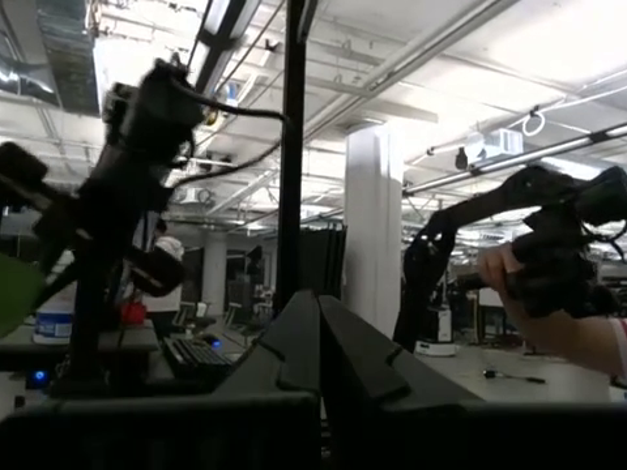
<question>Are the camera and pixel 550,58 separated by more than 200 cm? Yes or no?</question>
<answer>Yes</answer>
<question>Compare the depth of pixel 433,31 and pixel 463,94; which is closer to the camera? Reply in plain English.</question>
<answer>Pixel 433,31 is the nearer one.</answer>
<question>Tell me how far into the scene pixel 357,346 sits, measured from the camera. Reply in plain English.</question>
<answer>Looks like 8 cm.</answer>
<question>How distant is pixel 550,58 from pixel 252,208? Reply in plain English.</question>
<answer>320 cm</answer>
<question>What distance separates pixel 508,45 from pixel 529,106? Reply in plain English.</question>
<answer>Roughly 100 cm.</answer>
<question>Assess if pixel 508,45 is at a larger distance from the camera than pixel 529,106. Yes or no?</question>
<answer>No</answer>
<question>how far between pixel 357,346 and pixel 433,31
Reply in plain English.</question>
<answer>I'd say 324 cm.</answer>
